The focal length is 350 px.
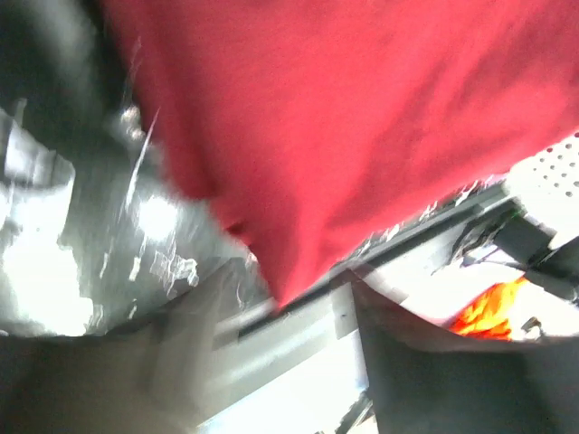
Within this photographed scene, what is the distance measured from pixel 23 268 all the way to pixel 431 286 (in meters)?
0.497

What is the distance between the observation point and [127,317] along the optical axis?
0.269 ft

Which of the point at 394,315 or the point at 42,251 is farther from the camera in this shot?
the point at 42,251

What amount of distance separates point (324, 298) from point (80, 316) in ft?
0.660

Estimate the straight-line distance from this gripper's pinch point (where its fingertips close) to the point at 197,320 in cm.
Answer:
4.6

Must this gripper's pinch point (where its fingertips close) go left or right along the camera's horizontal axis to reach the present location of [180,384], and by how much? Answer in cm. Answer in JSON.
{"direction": "left", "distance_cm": 3.0}

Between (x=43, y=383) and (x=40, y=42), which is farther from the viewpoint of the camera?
(x=40, y=42)

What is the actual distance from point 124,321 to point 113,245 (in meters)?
0.084

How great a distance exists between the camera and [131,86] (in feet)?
0.380

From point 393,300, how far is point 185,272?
0.125 meters

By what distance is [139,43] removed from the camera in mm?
107

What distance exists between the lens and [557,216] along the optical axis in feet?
1.305

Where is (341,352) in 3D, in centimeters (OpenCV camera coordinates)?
(6.6, 17.1, 45.7)

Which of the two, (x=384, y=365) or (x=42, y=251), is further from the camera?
(x=42, y=251)

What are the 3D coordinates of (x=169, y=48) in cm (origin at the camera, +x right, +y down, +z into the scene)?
(-3.7, -5.3, 10.7)

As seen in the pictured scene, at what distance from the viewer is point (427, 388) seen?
7.3 centimetres

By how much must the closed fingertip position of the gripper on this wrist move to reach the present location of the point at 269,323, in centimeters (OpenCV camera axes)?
(-1.6, 6.5, 13.9)

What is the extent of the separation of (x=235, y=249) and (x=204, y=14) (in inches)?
4.96

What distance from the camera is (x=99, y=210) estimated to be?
0.452ft

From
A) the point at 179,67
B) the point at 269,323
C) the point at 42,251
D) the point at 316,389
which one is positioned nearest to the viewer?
the point at 179,67

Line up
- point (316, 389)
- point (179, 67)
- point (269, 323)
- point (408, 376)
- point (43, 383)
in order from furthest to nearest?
point (316, 389) > point (269, 323) > point (179, 67) > point (408, 376) > point (43, 383)

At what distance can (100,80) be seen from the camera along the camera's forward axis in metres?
0.110

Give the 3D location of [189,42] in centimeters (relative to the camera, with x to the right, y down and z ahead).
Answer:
(-3.1, -5.4, 10.6)

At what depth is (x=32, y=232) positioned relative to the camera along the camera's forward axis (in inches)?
5.04

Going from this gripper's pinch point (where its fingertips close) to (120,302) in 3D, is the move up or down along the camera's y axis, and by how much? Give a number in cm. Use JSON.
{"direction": "down", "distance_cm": 2.2}

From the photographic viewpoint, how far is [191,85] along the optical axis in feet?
0.380

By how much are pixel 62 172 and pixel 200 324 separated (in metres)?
0.071
